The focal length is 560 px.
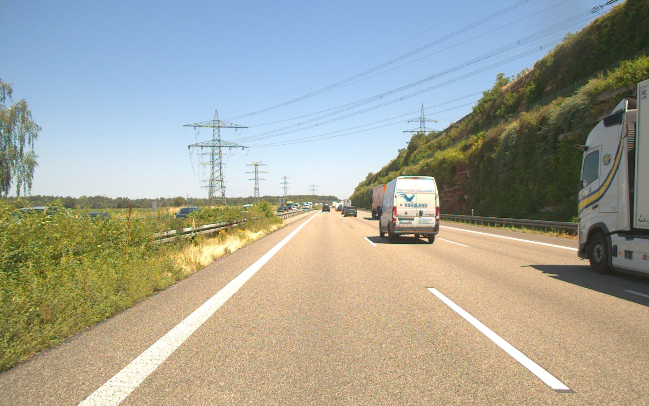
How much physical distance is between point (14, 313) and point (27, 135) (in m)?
52.7

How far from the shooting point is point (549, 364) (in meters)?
5.48

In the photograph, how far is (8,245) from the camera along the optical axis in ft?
23.1

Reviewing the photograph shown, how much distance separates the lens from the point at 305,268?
13610 mm

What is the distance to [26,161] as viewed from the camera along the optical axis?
51.4m

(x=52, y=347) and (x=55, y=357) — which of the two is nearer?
(x=55, y=357)

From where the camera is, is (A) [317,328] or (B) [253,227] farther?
(B) [253,227]

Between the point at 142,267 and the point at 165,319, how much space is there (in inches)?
120

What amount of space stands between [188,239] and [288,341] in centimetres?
1241

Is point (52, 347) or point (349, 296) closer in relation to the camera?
point (52, 347)

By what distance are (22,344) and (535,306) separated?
697cm

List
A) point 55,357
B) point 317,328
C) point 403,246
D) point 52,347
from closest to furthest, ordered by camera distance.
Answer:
point 55,357 → point 52,347 → point 317,328 → point 403,246

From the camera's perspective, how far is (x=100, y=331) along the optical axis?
6703mm

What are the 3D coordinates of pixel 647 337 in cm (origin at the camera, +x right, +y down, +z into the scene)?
(383, 152, 664)

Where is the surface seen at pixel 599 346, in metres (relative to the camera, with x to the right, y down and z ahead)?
(3.03, 1.51, 6.17)

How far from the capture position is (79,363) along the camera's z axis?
539 centimetres

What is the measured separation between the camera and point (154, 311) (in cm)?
805

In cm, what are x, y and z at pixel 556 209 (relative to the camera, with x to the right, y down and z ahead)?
(1609, 45, 3882)

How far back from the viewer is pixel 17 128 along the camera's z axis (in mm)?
51733

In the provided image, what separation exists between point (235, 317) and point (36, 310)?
245 centimetres

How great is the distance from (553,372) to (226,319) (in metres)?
4.10

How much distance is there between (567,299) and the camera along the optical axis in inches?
367

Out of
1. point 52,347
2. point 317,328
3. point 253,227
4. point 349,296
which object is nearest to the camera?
point 52,347
